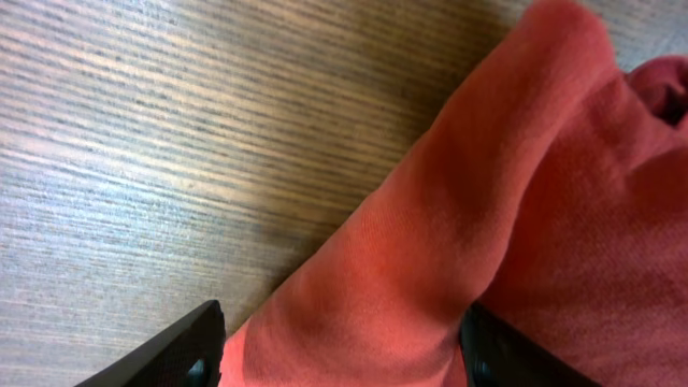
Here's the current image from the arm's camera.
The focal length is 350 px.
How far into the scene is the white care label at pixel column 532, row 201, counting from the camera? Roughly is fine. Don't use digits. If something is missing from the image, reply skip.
skip
